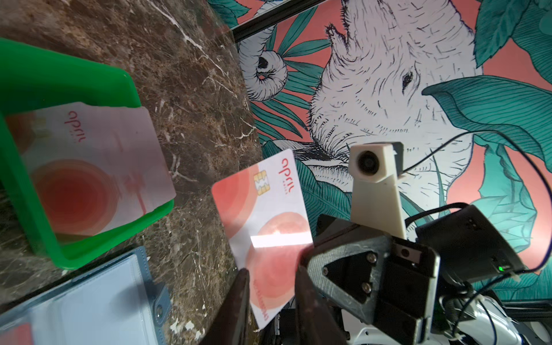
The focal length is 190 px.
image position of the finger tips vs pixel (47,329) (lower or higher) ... higher
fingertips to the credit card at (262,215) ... 2.8 centimeters
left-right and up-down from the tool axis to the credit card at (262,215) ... 0.4 centimeters to the left, then 2.4 centimeters up
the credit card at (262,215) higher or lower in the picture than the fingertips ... higher
